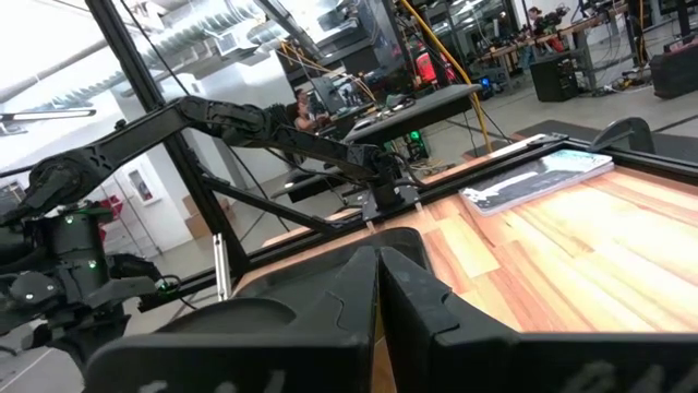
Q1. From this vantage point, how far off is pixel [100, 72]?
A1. 379.8cm

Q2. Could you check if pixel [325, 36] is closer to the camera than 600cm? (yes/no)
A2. yes

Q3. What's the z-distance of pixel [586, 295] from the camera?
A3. 33.6cm

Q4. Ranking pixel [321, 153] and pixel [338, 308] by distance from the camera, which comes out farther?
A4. pixel [321, 153]

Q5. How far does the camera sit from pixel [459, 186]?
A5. 71.5cm

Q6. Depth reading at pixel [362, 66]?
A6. 458.6cm

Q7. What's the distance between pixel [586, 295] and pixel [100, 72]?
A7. 474.4cm

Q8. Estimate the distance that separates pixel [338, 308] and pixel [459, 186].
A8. 69.1cm

